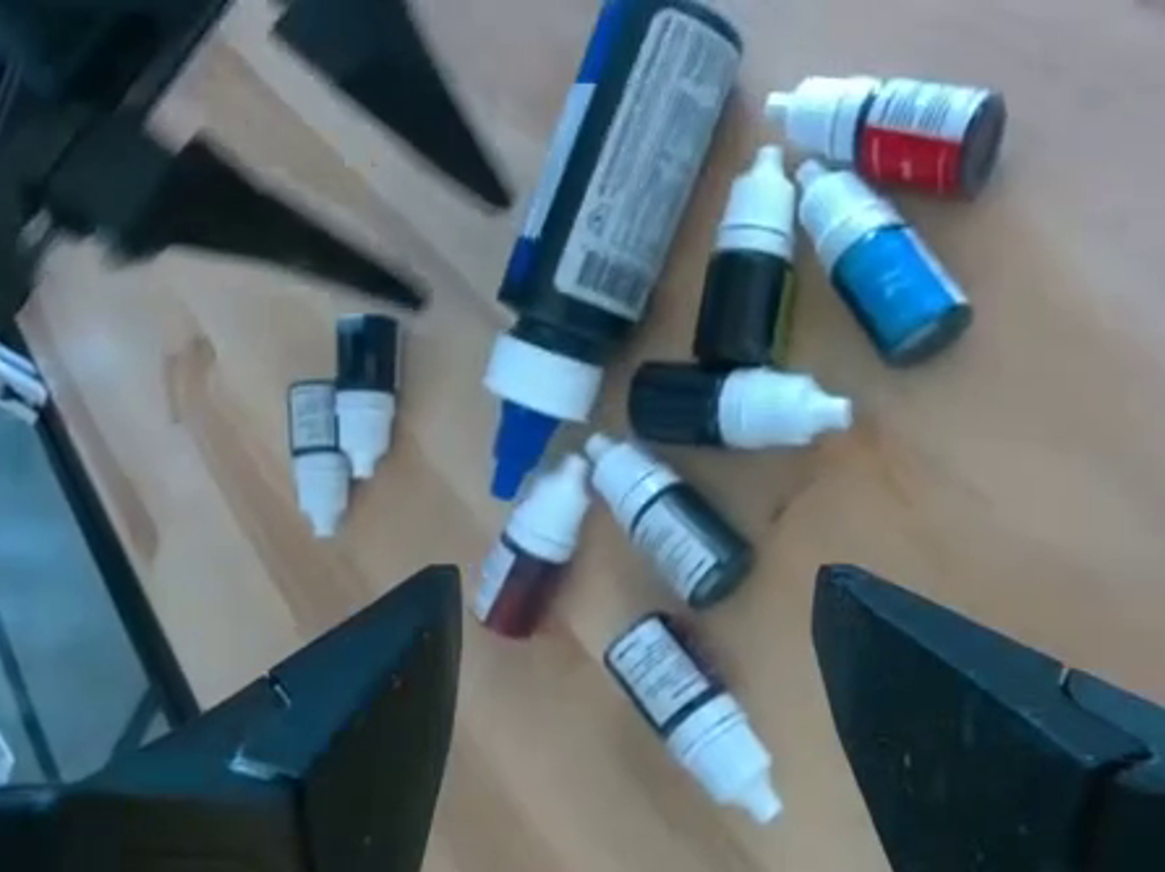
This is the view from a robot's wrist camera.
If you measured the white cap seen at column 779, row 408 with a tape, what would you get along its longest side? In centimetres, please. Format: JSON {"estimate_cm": 2.7}
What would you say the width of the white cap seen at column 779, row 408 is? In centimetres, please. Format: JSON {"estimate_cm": 1.5}
